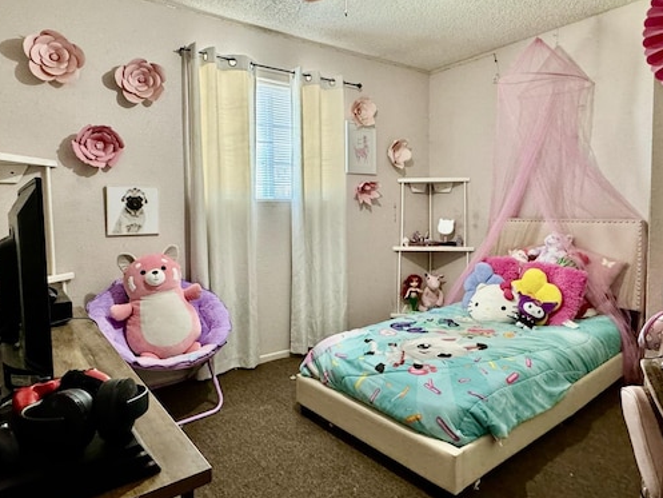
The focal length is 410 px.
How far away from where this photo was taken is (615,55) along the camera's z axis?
2826mm

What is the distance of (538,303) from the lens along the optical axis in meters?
2.58

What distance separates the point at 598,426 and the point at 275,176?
2633 mm

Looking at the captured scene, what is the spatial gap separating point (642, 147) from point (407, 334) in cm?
208

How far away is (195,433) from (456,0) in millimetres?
3117

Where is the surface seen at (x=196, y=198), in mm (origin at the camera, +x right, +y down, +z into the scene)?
(-914, -349, 2774)

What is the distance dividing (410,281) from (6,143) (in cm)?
324

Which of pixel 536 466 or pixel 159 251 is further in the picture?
pixel 159 251

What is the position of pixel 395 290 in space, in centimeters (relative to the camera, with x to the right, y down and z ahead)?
(63, 40, 404)

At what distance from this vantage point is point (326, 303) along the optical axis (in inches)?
136

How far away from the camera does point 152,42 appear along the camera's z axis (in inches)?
104

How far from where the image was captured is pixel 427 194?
13.6 feet

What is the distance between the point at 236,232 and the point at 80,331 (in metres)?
1.34

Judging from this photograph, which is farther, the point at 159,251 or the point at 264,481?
the point at 159,251

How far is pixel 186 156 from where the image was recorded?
111 inches

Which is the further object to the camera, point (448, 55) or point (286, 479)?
point (448, 55)

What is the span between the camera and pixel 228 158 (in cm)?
291

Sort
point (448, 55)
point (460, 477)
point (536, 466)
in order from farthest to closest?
point (448, 55), point (536, 466), point (460, 477)

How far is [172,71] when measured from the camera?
274cm

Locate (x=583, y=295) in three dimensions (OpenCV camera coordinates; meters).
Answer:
(1.66, 0.30, 2.72)

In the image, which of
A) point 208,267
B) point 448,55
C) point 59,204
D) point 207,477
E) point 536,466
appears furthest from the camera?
point 448,55

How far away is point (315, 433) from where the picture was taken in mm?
2255

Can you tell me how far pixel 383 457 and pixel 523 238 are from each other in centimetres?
206
